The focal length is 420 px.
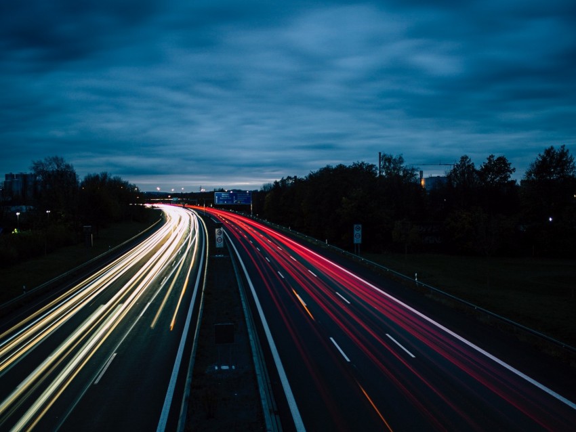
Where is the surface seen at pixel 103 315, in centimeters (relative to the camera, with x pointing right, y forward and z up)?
(-997, 2275, -536)

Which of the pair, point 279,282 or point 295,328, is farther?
point 279,282

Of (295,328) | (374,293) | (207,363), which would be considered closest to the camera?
(207,363)

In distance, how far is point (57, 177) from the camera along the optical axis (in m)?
78.6

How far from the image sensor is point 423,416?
11234mm

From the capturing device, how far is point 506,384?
13.2 m

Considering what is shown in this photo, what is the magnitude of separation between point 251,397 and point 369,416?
11.2 feet

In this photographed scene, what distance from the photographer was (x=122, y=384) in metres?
13.7

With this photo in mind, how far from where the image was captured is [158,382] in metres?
13.9

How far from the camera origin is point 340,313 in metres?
22.0

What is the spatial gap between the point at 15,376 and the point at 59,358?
182 cm

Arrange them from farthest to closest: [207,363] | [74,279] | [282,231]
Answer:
[282,231] → [74,279] → [207,363]

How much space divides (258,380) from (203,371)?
7.83 feet

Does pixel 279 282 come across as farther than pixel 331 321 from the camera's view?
Yes

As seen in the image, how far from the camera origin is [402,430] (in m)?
10.5

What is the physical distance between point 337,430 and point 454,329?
10.5 metres

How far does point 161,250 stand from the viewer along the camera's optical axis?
5225 cm

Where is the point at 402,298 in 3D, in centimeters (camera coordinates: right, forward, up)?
(688, 2522, -497)

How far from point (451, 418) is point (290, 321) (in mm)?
10597

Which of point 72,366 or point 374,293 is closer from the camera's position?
point 72,366

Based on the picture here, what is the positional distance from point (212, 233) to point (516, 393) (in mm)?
59860

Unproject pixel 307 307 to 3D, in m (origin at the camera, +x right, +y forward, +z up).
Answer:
(1.07, 23.39, -5.10)

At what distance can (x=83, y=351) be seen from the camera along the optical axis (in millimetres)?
16922
